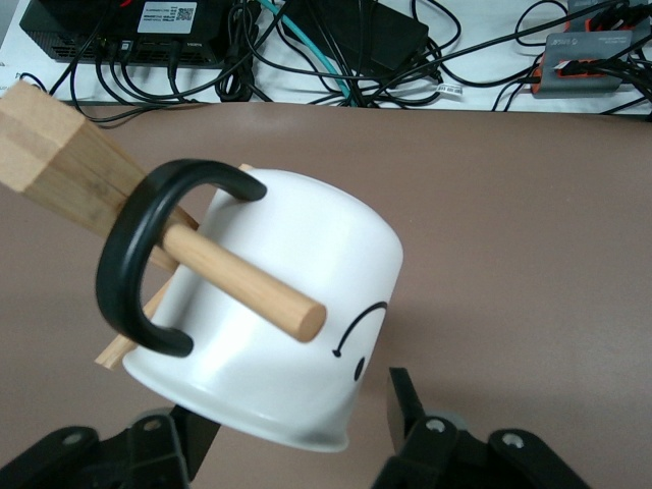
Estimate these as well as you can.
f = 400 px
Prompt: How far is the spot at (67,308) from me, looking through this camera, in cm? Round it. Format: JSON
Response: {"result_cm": 44}

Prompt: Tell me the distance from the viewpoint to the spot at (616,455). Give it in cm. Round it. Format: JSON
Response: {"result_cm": 36}

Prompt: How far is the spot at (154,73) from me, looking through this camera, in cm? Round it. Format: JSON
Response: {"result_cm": 54}

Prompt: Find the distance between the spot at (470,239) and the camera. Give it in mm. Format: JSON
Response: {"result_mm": 431}

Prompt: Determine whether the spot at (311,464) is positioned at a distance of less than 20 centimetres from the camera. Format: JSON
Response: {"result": false}

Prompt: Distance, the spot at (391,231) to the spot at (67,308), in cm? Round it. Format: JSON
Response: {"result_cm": 43}

